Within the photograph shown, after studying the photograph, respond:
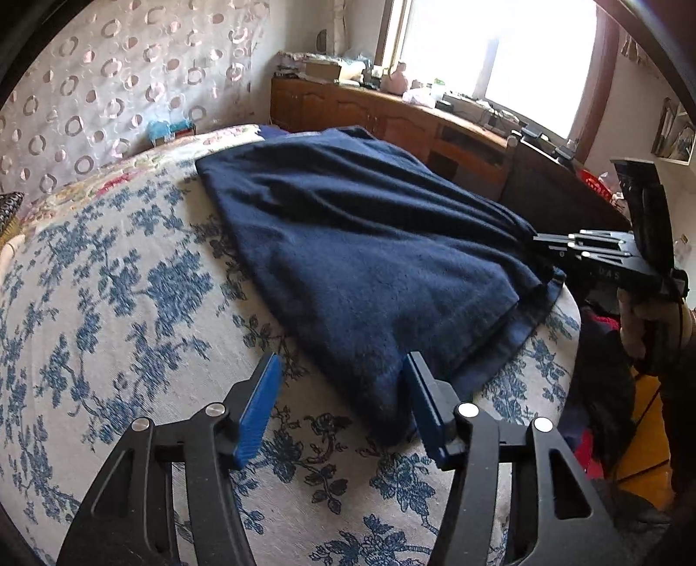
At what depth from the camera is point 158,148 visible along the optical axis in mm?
954

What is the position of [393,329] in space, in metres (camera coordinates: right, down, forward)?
(0.027, 0.019, 0.140)

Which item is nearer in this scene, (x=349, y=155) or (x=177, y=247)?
(x=177, y=247)

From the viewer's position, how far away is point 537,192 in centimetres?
55.0

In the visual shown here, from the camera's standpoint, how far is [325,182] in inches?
8.99

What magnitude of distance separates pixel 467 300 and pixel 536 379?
8.2cm

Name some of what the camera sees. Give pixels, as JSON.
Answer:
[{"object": "bright window", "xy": [500, 56]}]

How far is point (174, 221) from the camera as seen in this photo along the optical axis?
0.205 meters

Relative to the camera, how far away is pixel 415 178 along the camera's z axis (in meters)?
0.255

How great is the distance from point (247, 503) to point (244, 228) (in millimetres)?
181

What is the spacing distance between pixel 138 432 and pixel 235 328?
0.094 metres

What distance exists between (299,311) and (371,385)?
0.190ft

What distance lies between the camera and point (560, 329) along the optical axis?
0.185 meters

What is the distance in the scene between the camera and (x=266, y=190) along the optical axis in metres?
0.225

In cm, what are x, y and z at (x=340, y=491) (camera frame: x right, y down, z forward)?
(-0.1, 9.0, 10.0)

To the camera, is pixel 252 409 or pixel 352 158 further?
pixel 352 158

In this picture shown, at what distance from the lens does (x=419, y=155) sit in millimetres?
1178

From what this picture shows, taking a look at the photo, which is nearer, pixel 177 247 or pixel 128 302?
pixel 128 302
